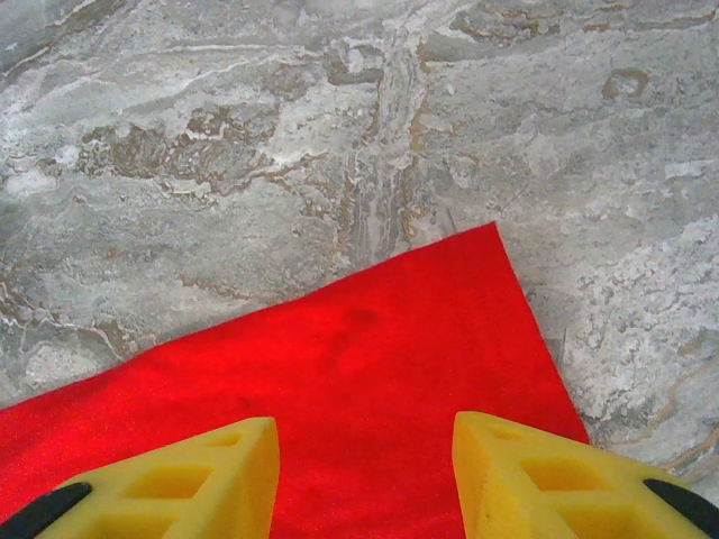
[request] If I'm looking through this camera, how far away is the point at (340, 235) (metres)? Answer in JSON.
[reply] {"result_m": 0.183}
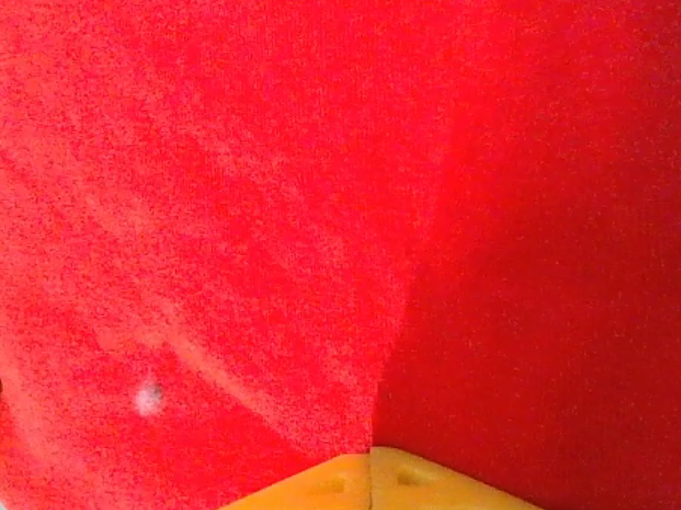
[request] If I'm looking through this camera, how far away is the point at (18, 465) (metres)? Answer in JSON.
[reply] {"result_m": 0.180}
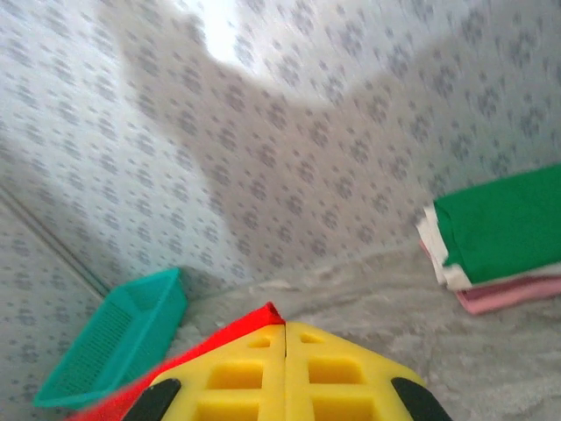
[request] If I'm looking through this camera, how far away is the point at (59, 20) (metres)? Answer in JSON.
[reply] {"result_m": 0.617}
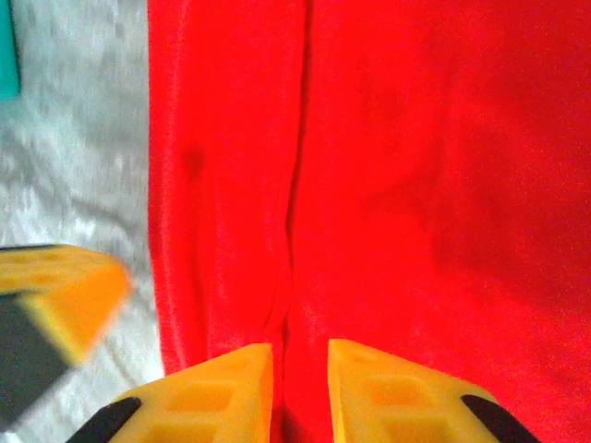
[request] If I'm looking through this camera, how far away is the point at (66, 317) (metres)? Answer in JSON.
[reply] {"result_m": 0.134}
